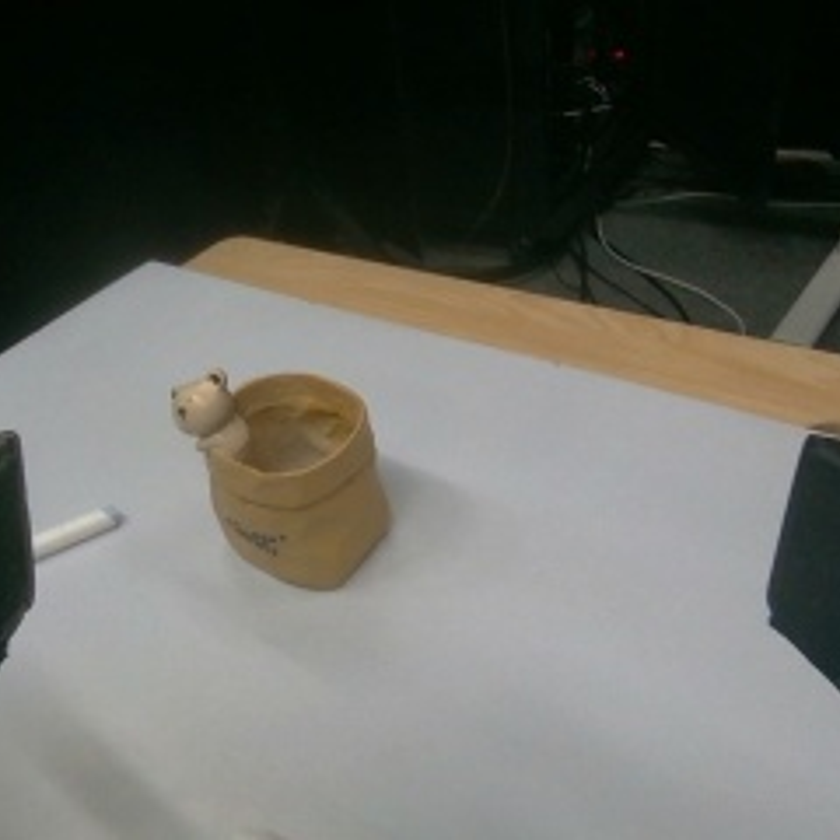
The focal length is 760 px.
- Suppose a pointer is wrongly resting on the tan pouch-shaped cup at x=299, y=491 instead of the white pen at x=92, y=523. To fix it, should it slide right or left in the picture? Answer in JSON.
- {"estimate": "left"}
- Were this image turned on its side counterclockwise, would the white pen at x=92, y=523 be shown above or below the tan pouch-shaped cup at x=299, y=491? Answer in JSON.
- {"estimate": "below"}
